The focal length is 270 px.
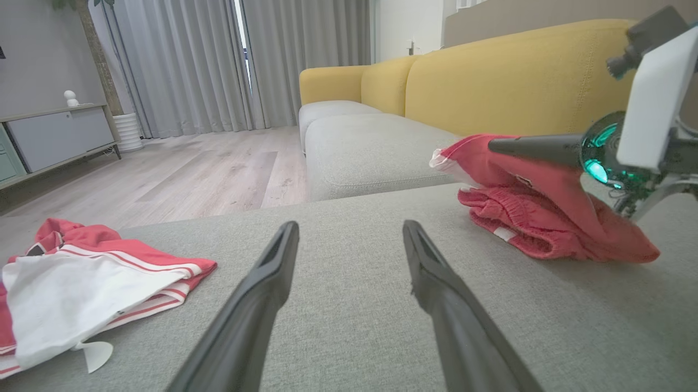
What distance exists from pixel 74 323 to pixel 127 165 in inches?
102.24

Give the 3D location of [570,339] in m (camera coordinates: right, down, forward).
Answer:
(0.161, 0.096, 0.187)

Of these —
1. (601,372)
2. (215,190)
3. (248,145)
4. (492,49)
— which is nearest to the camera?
(601,372)

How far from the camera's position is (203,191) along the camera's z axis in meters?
1.543

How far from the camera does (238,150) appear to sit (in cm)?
244.2

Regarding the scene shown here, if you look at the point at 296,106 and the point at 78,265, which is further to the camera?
the point at 296,106

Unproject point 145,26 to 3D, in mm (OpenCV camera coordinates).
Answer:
(-2275, -2034, 2836)

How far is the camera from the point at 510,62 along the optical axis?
771 mm

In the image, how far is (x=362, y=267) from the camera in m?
0.265

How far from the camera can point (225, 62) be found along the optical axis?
311.5 cm

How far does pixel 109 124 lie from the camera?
2.268m

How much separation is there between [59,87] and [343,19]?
2898mm

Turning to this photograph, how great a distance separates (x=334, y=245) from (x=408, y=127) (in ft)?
2.896

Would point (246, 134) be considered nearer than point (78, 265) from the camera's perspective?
No

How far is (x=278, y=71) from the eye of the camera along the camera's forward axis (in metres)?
3.263

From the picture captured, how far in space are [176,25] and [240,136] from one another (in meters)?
1.436

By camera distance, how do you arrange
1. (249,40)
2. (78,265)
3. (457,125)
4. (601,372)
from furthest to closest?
(249,40) > (457,125) > (78,265) > (601,372)

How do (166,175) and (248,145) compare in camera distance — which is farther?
(248,145)

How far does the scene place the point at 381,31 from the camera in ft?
9.289

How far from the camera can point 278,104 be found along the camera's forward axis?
3418 mm

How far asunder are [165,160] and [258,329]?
270.8 centimetres

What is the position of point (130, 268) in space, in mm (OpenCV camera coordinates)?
(-219, 61, 259)

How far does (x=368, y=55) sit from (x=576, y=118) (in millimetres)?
3275
